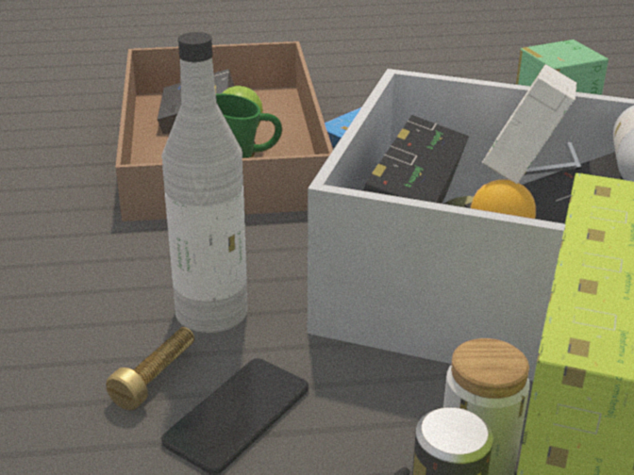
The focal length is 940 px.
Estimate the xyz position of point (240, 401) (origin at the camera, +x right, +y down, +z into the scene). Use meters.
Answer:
(-0.071, 0.150, 0.863)

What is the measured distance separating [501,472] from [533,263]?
18.6cm

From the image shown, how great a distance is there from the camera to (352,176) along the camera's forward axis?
0.986 metres

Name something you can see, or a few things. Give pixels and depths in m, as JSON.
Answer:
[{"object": "bottle", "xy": [204, 200], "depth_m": 0.876}, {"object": "bolt", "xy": [136, 381], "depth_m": 0.846}, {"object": "phone", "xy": [234, 416], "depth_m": 0.846}]

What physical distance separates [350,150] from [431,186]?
93 mm

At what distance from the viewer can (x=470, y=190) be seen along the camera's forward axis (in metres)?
1.149

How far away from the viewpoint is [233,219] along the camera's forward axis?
2.964 feet

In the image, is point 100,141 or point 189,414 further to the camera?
point 100,141

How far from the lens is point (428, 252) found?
86.6 centimetres

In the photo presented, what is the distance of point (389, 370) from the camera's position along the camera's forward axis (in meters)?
0.914

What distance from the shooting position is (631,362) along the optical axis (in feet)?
1.502

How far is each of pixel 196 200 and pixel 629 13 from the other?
1205 mm

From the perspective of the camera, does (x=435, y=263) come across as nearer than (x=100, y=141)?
Yes

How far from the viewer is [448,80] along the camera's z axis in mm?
1084

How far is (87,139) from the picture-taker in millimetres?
1328

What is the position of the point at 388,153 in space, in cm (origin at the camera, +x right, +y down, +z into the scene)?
(7.2, -8.6, 96.2)

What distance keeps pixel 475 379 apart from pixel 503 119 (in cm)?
44.8
